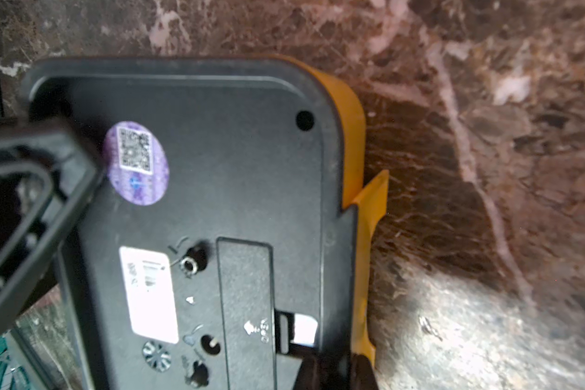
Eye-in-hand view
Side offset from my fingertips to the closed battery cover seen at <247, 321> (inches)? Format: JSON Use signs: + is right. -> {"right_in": -1.1}
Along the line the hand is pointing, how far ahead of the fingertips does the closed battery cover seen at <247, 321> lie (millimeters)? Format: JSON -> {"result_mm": 11}
